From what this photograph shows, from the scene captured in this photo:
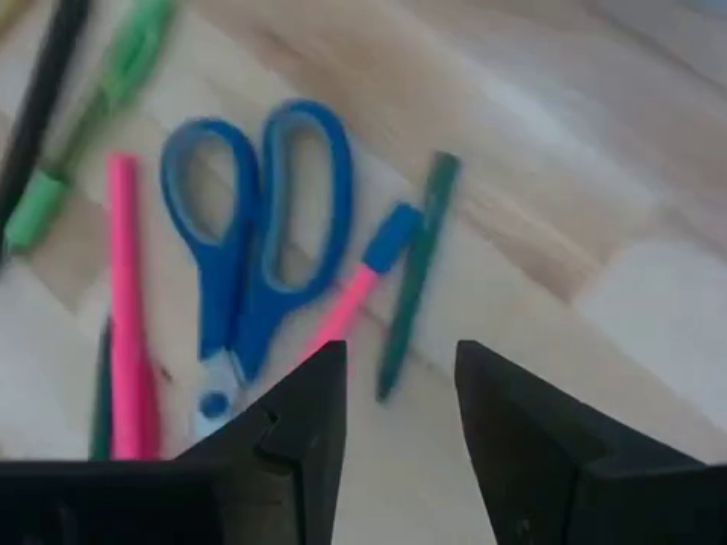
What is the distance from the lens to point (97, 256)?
20.5 centimetres

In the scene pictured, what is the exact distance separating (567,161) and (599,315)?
5.0cm

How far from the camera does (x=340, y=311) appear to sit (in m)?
0.172

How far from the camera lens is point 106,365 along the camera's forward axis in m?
0.202

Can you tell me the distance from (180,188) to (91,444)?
117 millimetres

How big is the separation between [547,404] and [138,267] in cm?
17.3

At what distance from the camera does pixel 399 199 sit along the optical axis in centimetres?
17.2

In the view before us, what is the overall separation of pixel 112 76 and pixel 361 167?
10.8 cm

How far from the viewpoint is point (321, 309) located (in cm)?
17.9

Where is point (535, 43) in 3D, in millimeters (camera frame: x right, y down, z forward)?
(55, -74, 159)

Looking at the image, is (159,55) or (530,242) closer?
(530,242)

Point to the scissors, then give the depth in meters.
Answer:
[246, 250], 0.181 meters

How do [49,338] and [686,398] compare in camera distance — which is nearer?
[686,398]

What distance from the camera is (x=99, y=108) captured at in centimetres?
19.9

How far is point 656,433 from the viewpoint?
6.04 inches

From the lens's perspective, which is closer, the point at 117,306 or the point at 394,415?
the point at 394,415

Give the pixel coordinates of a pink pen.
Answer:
(129,305)

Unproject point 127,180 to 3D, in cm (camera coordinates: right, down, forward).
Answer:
(-9.5, -3.7, 19.6)

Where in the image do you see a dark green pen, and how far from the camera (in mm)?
(415, 264), 167 mm

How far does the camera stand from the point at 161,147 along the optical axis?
19.5 centimetres
